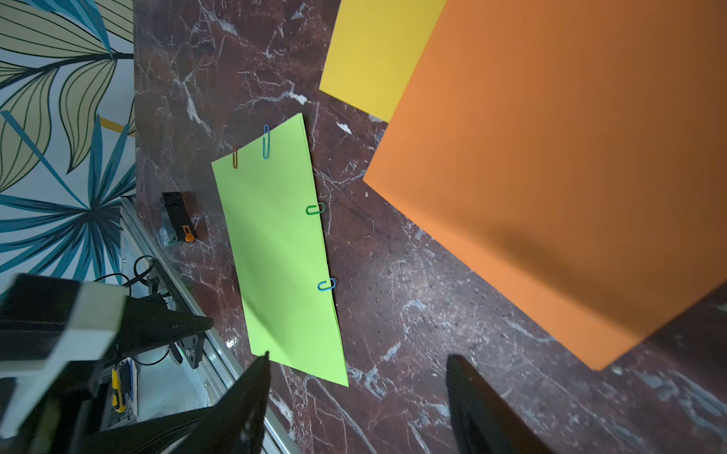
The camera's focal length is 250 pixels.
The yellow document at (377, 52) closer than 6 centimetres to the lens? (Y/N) N.
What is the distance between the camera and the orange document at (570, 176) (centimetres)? About 11.1 centimetres.
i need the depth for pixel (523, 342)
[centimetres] About 13.0 centimetres.
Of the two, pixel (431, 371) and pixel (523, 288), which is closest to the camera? Pixel (523, 288).
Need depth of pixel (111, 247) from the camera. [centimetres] About 60.1 centimetres.
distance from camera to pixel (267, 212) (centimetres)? About 24.8 centimetres.
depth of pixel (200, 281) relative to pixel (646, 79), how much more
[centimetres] About 27.0 centimetres.
